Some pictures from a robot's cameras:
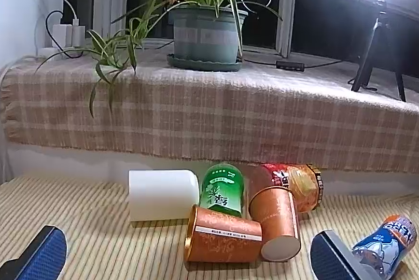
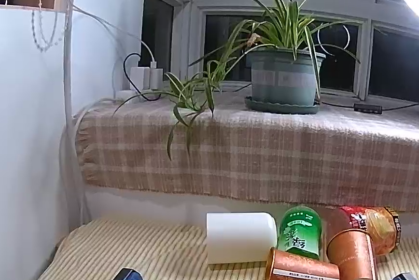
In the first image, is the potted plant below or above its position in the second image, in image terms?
Above
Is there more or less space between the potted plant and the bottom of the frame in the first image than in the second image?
More
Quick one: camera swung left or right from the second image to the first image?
Right
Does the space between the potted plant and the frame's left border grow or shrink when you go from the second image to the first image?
Shrink
